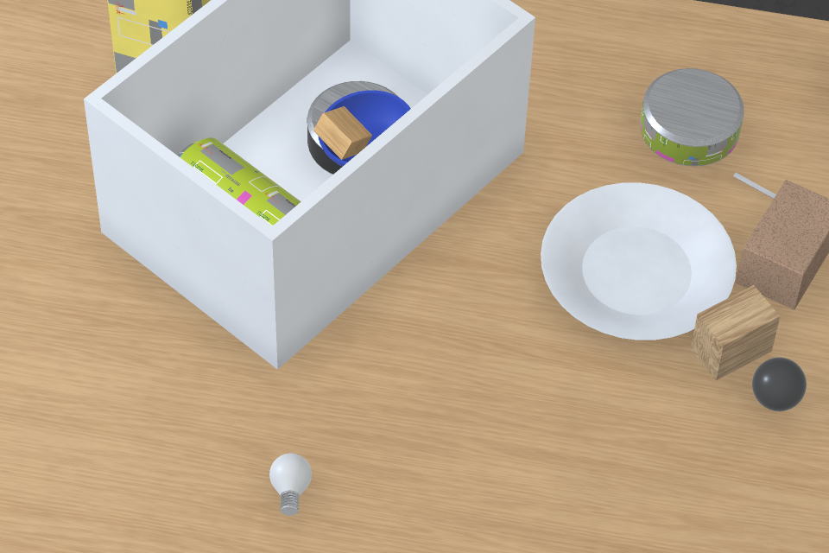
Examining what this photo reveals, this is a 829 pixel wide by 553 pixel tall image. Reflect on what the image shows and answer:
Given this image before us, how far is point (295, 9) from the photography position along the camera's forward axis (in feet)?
6.83

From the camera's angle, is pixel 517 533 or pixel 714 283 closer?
pixel 517 533

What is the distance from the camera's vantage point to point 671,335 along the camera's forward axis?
1.99 m

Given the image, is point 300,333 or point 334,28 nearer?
point 300,333

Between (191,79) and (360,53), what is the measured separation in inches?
8.40

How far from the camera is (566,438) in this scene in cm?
195.5

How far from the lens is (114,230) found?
2.04 m

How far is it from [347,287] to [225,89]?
20.3cm

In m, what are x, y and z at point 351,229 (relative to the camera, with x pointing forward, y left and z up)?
(1.944, 0.049, 0.036)

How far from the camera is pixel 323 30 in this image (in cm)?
214.0

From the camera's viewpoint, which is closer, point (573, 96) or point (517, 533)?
point (517, 533)

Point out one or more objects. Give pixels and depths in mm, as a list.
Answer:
- box (787, 245): 2008 mm
- block (735, 332): 1958 mm

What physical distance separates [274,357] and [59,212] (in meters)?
0.24

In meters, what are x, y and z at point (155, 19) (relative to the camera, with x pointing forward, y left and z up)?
(2.038, 0.210, 0.208)

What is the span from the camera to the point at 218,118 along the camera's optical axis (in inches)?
82.17

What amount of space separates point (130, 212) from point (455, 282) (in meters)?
0.27

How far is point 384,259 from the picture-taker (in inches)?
79.78

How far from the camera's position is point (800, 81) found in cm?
217.5
